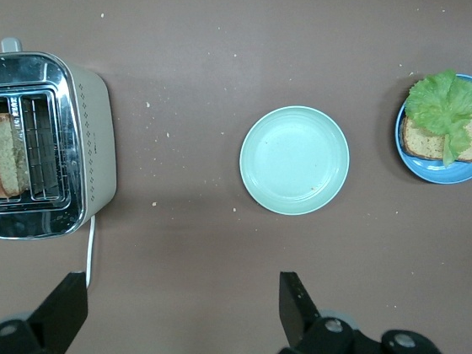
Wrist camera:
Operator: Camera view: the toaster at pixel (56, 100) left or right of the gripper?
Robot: Left, that's it.
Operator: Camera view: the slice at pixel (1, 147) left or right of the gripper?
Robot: Left, that's it.
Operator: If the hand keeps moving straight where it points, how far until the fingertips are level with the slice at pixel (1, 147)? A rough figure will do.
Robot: 23 cm from the fingertips.
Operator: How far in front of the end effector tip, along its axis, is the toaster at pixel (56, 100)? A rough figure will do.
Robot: Around 26 cm forward.
